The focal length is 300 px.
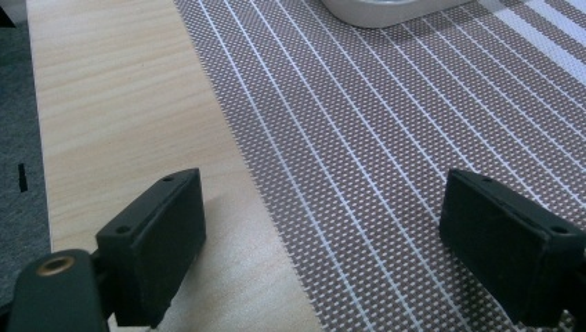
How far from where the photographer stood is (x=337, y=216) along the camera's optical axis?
4.10 inches

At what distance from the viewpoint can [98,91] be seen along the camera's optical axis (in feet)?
0.430

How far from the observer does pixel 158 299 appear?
0.215 ft

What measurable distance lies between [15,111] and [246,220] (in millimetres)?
1228

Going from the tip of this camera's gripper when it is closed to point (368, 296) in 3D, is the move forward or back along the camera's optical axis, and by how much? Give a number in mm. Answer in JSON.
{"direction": "back", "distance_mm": 22}

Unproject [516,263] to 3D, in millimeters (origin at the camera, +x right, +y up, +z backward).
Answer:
(48, -21, -64)

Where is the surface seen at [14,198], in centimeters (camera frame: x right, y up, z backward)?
(-75.8, -8.8, -80.7)

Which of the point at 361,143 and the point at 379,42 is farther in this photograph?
the point at 379,42

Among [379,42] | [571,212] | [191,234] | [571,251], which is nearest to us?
[571,251]

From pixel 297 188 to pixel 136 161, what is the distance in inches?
2.47

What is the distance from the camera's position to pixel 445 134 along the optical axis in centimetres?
12.1

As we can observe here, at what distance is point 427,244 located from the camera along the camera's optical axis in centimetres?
9.9

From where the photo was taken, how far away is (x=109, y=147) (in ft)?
0.384

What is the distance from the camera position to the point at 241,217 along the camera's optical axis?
0.340 ft

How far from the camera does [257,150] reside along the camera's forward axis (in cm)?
11.7

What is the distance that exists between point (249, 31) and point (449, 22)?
0.105m

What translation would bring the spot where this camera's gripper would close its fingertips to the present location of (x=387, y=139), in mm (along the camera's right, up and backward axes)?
(28, 18, -6)

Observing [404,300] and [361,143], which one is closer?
[404,300]

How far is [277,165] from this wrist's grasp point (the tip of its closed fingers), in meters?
0.018

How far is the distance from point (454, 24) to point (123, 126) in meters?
0.168

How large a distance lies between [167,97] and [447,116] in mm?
119

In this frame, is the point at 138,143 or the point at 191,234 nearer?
the point at 191,234

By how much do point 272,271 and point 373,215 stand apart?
0.039 meters

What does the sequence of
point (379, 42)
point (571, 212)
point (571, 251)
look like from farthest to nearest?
point (379, 42), point (571, 212), point (571, 251)

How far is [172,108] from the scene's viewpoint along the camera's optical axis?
127 mm

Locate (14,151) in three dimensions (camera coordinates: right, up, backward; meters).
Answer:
(-0.824, 0.043, -0.877)

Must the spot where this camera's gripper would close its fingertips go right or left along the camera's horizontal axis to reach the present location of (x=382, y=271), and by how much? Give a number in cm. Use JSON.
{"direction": "right", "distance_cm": 1.8}
